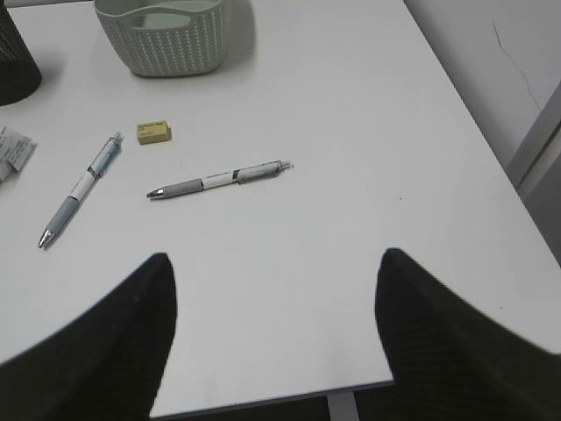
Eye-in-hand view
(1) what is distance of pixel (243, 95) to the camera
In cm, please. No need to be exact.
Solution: 51
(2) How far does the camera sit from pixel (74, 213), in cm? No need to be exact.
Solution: 41
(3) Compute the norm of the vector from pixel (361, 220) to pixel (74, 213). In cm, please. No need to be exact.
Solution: 27
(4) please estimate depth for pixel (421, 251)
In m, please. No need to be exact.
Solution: 0.38
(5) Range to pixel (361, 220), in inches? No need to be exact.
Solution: 16
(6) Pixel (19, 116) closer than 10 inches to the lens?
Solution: No.
